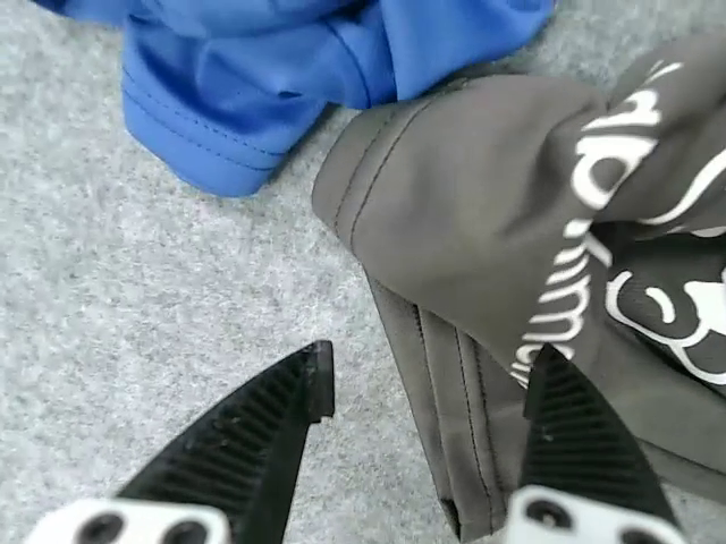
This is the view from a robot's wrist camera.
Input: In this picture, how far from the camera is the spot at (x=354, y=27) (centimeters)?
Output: The depth is 13.1 centimeters.
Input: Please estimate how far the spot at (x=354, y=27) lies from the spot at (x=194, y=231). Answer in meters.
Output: About 0.086 meters apart.
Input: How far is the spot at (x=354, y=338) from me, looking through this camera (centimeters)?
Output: It's 18.6 centimeters away.
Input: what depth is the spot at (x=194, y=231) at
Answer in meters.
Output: It's roughly 0.176 meters from the lens.
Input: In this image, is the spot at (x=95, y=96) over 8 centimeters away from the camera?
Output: Yes.
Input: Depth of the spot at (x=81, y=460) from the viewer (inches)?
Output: 8.0 inches from the camera.
